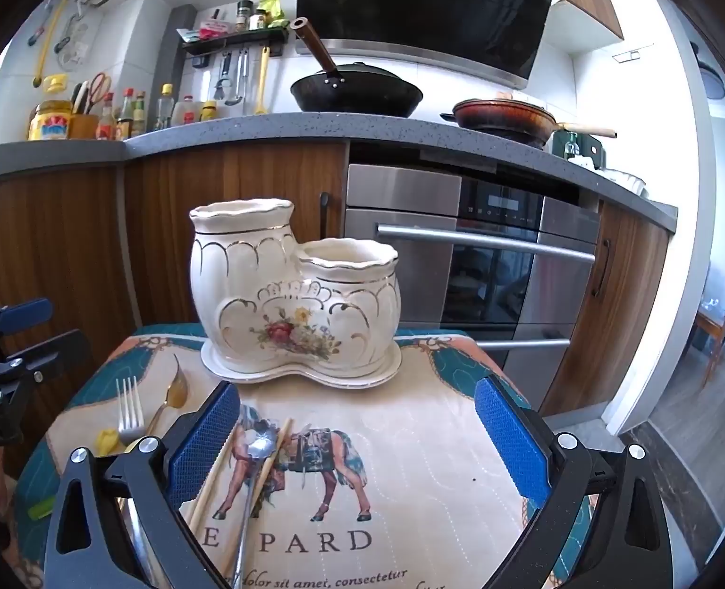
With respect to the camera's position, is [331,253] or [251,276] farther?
[331,253]

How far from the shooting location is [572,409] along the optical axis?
72.9cm

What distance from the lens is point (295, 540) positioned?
4.49 inches

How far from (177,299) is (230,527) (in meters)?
0.526

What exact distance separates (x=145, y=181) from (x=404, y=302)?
1.881 ft

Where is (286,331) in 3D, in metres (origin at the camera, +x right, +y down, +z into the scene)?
(-0.057, 0.027, 0.212)

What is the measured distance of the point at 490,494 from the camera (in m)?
0.142

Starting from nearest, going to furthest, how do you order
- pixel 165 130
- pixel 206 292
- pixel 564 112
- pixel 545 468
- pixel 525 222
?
pixel 545 468, pixel 206 292, pixel 165 130, pixel 525 222, pixel 564 112

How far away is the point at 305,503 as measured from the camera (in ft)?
0.455

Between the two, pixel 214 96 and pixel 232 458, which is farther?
pixel 214 96

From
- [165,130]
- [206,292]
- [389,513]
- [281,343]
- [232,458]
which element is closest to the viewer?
[389,513]

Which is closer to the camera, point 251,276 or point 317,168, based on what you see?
point 251,276

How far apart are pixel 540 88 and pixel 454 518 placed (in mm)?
1447

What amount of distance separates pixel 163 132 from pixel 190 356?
415 millimetres

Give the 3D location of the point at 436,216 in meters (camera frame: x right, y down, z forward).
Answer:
(0.132, -0.138, 0.492)

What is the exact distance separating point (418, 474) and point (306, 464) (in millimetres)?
75

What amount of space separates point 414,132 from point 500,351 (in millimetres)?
489

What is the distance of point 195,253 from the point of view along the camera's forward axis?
19.0cm

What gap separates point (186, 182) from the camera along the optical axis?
1.429 feet

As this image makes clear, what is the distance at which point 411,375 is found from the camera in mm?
267

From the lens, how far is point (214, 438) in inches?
3.24

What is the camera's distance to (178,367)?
0.725 feet

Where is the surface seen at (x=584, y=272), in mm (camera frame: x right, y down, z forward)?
(529, -55, 545)
